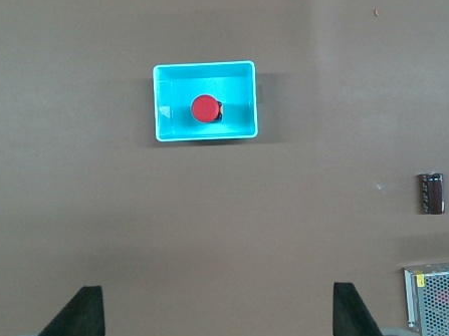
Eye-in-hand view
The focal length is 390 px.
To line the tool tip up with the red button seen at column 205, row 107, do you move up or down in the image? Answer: Up.
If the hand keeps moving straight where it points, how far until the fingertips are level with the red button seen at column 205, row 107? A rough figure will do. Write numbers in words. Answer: Three hundred eighty-three millimetres.
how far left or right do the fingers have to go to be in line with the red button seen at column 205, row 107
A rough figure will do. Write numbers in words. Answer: Forty-five millimetres to the left.
